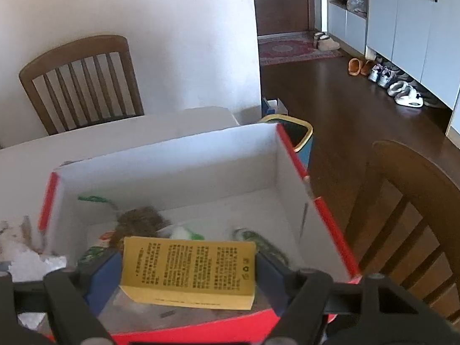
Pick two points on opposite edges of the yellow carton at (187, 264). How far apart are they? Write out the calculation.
Physical span ≈ 3.1 cm
Edge pixels: (186, 306), (189, 240)
Span in the image = √((189 - 186)² + (306 - 240)²) = 66 px
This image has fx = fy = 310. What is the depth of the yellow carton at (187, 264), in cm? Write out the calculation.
Distance = focal length × physical span / span in the image = 310 × 3.1 / 66 = 14.6 cm
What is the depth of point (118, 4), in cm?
101.9
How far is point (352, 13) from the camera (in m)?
2.02
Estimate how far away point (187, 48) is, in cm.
119.1
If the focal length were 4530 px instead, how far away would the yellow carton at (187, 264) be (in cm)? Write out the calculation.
Distance = focal length × physical span / span in the image = 4530 × 3.1 / 66 = 212.8 cm
